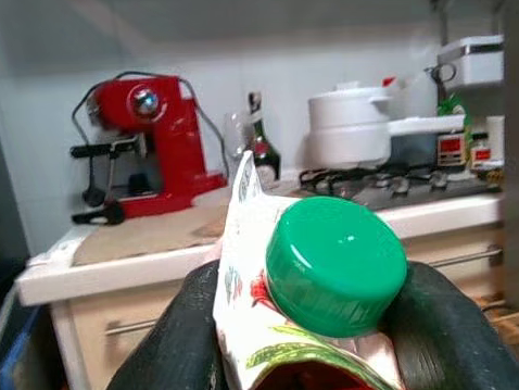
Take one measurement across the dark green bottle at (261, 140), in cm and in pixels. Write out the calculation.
Actual size ≈ 22.7 cm
Endpoints: (248, 94), (274, 184)
Size in the image = sqrt((274 - 248)^2 + (184 - 94)^2) = 94 px
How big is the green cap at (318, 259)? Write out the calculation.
Actual size ≈ 2.5 cm
Endpoints: (273, 237), (393, 297)
Size in the image = sqrt((393 - 273)^2 + (297 - 237)^2) = 134 px
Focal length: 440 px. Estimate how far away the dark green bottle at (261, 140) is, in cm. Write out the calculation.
Distance from the camera = focal length * actual size / size in the image = 440 * 22.7 / 94 = 106.3 cm
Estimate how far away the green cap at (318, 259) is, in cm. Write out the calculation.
Distance from the camera = focal length * actual size / size in the image = 440 * 2.5 / 134 = 8.2 cm
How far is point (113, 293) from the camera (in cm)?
61.1
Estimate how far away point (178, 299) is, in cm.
8.0
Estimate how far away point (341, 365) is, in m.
0.07
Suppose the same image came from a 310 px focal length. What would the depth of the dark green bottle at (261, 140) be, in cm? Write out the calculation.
Distance from the camera = focal length * actual size / size in the image = 310 * 22.7 / 94 = 74.9 cm
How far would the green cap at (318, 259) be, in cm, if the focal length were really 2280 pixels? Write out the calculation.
Distance from the camera = focal length * actual size / size in the image = 2280 * 2.5 / 134 = 42.5 cm
